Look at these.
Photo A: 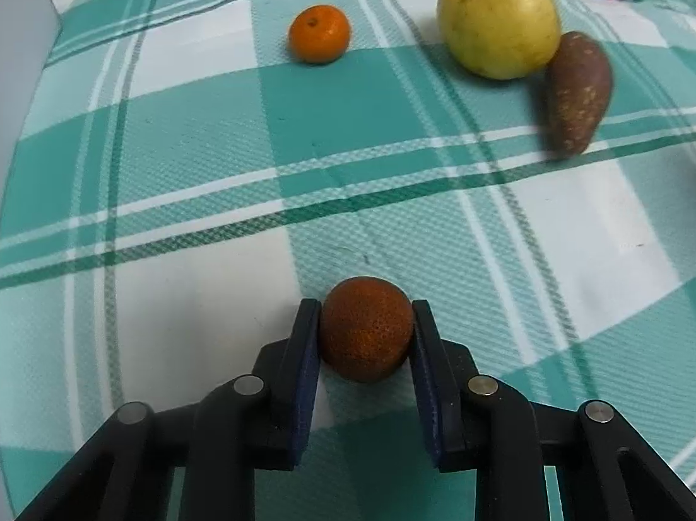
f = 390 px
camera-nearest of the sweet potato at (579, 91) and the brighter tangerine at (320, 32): The sweet potato.
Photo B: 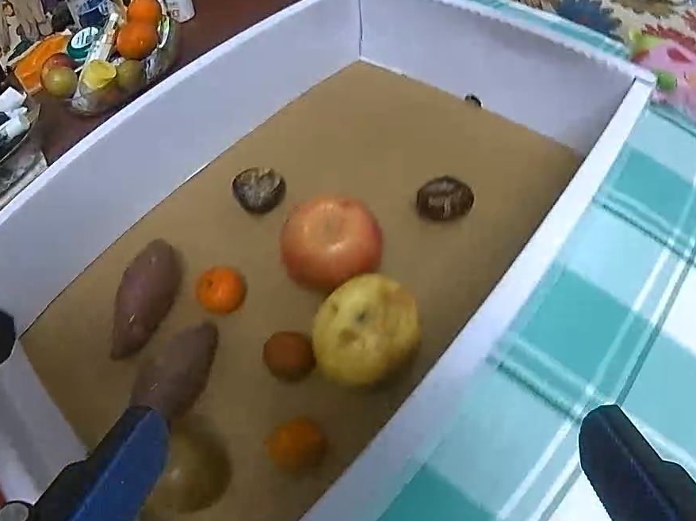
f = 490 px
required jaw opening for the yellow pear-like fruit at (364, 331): 2.5 inches.
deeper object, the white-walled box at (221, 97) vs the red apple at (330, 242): The white-walled box.
